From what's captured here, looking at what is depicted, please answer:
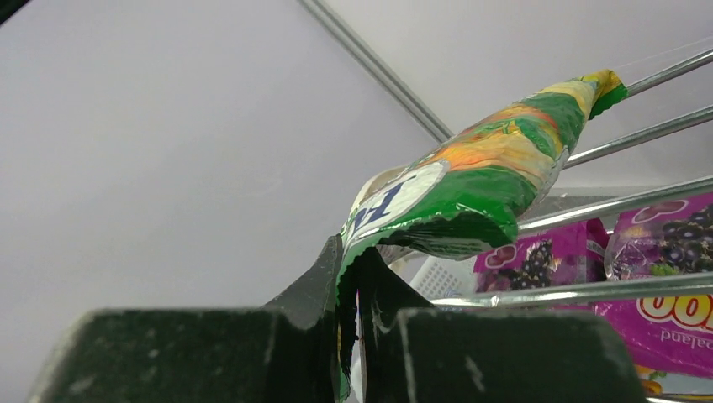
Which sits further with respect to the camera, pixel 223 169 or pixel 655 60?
pixel 223 169

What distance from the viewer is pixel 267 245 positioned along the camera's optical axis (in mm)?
717

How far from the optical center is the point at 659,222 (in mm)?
294

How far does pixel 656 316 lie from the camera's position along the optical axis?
0.865 feet

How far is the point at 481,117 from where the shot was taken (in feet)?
2.46

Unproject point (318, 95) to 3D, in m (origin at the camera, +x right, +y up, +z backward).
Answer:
(-0.076, 0.224, -0.756)

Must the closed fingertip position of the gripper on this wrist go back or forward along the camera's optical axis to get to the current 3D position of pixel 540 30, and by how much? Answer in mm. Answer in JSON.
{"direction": "forward", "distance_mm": 367}

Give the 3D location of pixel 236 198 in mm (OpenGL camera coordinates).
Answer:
(-225, 8, -693)

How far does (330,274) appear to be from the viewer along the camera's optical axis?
100mm

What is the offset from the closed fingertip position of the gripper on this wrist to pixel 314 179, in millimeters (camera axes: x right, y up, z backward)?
(-82, 66, -605)

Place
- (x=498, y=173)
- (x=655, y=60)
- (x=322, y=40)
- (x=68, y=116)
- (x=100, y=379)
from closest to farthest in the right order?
1. (x=100, y=379)
2. (x=498, y=173)
3. (x=655, y=60)
4. (x=68, y=116)
5. (x=322, y=40)

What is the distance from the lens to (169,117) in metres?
0.65

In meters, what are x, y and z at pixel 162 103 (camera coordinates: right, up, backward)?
(-0.341, 0.177, -0.642)

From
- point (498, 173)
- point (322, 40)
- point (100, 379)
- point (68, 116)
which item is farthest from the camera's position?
point (322, 40)

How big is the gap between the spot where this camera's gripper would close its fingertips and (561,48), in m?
0.53

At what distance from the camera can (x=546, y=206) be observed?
2.512 ft

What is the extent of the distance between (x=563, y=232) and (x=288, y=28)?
2.069 feet

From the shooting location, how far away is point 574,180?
0.74 metres

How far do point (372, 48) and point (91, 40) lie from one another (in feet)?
1.69

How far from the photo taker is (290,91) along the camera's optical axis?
73.4cm

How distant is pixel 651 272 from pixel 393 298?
0.994 ft

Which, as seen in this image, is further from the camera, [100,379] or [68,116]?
[68,116]

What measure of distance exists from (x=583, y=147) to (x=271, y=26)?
62.9 centimetres

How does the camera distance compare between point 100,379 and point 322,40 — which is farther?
point 322,40

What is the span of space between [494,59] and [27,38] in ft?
2.46

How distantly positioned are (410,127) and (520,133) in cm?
77.3

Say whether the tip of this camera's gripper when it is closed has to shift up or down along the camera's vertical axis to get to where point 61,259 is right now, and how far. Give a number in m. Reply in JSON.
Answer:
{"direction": "down", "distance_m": 0.076}
